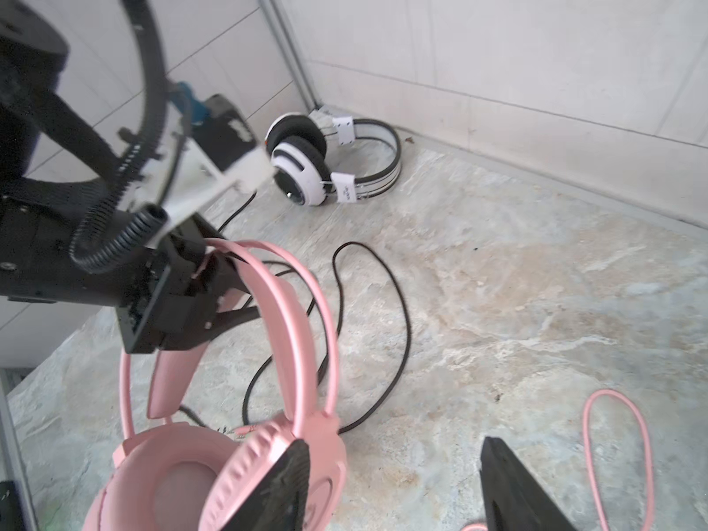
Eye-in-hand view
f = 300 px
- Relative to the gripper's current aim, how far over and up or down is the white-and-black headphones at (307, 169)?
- Left 12.2 centimetres / up 3.3 centimetres.
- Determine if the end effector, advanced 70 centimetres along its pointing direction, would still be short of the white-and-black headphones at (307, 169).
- No.
